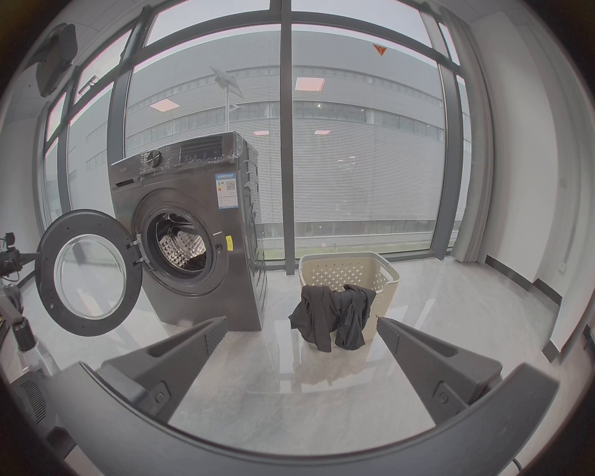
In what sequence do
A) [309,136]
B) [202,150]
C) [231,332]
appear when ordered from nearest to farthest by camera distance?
[202,150]
[231,332]
[309,136]

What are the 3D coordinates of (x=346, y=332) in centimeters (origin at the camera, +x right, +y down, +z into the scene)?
(16.4, 31.9, 47.9)

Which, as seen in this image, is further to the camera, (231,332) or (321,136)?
(321,136)

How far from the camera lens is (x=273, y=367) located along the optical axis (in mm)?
542

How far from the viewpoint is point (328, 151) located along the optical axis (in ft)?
3.390

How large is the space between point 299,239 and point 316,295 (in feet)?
2.635

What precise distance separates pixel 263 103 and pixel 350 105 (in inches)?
24.10

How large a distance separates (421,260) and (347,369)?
1308mm

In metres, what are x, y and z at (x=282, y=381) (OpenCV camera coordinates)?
(-0.058, 0.548, 0.482)

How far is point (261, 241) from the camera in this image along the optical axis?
0.862 m

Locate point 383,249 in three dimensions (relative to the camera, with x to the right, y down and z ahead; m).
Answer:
(0.779, 0.105, 1.356)

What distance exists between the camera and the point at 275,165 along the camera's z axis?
1037 mm

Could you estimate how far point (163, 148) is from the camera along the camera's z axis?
0.395 metres

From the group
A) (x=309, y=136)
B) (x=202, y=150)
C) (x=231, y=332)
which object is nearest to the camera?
(x=202, y=150)

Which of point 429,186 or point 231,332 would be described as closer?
point 231,332

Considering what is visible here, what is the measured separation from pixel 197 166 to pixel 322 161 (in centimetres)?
85.6

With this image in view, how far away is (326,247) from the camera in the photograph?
1.300 meters

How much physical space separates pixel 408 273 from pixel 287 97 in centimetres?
151.2

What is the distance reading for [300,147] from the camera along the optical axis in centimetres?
101.3

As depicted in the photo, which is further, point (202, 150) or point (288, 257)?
point (288, 257)

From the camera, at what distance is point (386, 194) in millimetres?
1174

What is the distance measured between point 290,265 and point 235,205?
0.759 m

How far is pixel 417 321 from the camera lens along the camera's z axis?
2.257 ft
